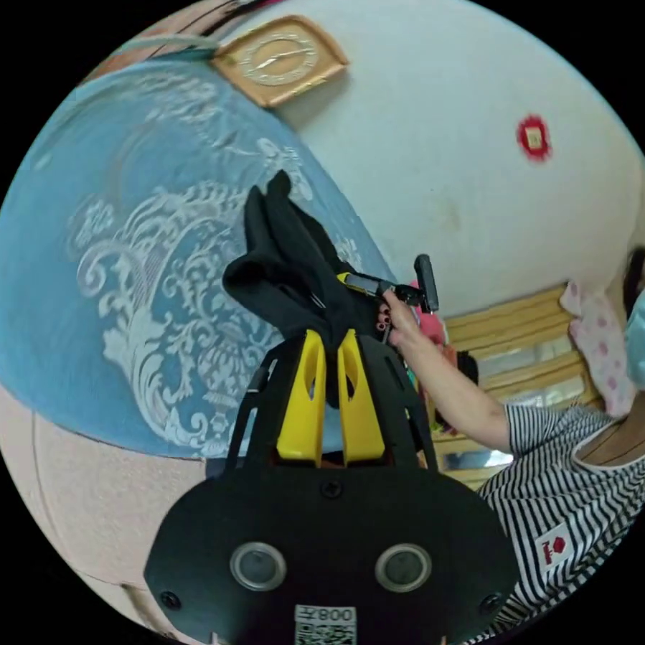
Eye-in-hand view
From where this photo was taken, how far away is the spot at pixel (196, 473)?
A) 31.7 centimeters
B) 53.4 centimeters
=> B
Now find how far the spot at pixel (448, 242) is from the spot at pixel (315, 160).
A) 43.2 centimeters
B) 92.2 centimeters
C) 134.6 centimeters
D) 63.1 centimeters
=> B
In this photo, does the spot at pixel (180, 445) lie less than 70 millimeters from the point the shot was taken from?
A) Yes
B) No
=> B
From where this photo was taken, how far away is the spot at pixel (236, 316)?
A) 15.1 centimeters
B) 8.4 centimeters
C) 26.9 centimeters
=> C
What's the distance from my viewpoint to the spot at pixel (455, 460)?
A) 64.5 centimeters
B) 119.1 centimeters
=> B
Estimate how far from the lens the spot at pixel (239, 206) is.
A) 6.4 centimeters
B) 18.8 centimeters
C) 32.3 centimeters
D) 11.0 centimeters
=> C
